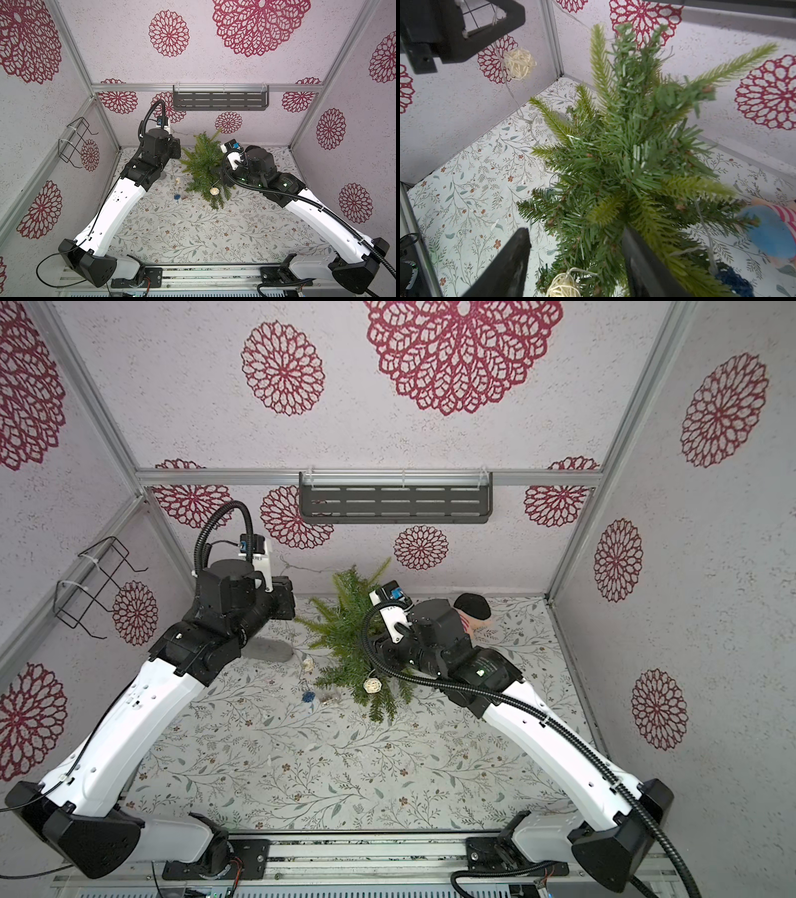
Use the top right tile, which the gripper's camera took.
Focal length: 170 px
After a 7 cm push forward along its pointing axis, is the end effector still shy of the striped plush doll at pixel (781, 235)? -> Yes.
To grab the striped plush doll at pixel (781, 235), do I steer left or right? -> Right.
